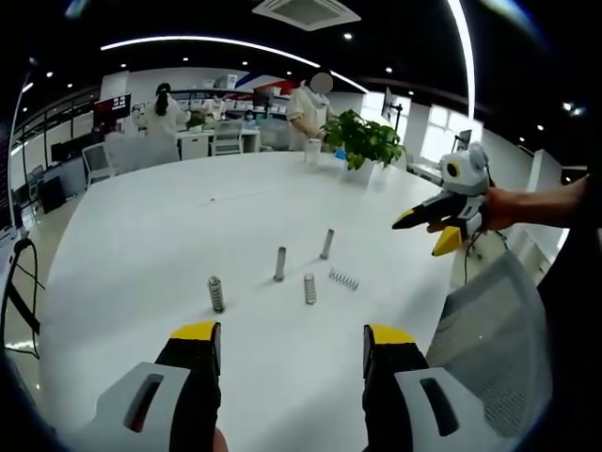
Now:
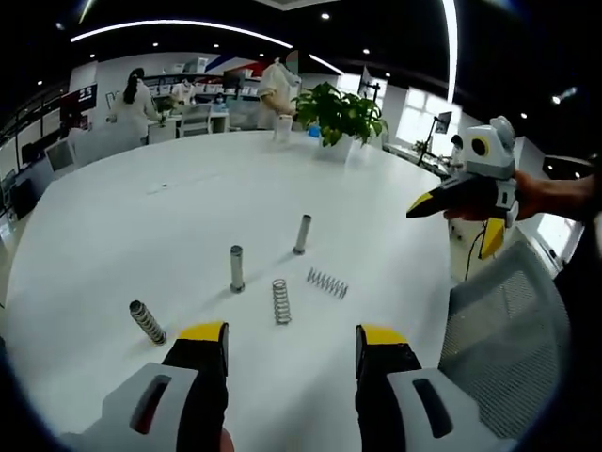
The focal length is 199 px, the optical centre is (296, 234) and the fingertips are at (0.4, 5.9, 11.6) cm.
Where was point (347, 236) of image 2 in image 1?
[363, 247]
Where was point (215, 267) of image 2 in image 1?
[259, 264]
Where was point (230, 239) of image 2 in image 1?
[272, 245]
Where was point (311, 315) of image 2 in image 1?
[331, 300]
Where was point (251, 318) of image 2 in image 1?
[288, 299]
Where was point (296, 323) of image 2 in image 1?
[320, 304]
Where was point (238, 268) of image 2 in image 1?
[281, 264]
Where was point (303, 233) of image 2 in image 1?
[327, 243]
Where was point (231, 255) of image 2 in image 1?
[278, 253]
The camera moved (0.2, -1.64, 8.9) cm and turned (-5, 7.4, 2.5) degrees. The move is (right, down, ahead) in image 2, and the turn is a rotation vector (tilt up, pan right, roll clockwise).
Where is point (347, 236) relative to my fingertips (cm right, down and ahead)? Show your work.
In image 1: (363, 247)
Lens distortion: too large to triangulate
Estimated depth ≈ 33.8 cm
Right of the camera ≈ 8.8 cm
Down from the camera ≈ 0.4 cm
From the fingertips = (right, down, depth) - fingertips = (8.8, 0.4, 33.8) - (0.4, 5.9, 11.6) = (8.4, -5.5, 22.2) cm
Between the fingers? no
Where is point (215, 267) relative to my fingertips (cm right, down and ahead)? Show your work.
In image 1: (259, 264)
Lens distortion: too large to triangulate
Estimated depth ≈ 23.0 cm
Right of the camera ≈ -10.0 cm
Down from the camera ≈ 4.1 cm
From the fingertips = (right, down, depth) - fingertips = (-10.0, 4.1, 23.0) - (0.4, 5.9, 11.6) = (-10.4, -1.8, 11.4) cm
Between the fingers? no
